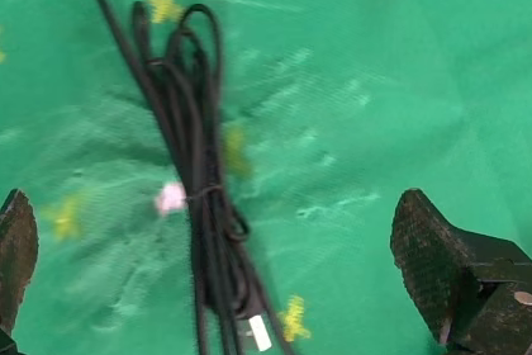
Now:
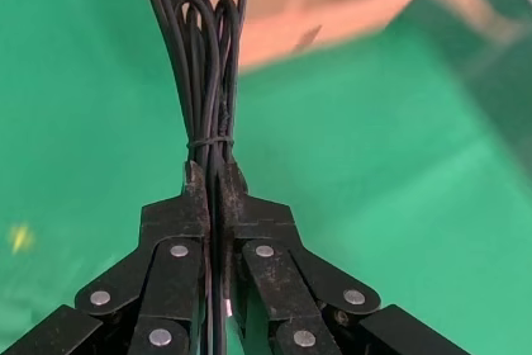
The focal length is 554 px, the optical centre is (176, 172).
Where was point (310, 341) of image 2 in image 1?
on the gripper
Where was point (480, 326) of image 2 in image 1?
out of view
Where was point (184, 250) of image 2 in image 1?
on the gripper
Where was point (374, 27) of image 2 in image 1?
out of view
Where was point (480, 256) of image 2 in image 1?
out of view
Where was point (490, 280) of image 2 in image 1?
out of view
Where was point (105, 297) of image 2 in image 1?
on the gripper
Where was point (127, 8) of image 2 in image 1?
out of view
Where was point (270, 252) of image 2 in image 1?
on the gripper
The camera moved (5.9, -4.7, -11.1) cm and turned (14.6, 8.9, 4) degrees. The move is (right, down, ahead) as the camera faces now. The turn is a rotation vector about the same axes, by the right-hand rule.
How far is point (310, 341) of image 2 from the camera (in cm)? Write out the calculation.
Match in image 1: it moves with the camera, so can't triangulate
Estimated depth ≈ 8.9 cm
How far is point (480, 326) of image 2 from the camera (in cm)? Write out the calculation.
Match in image 1: out of view, so can't triangulate
Estimated depth ≈ 38.7 cm
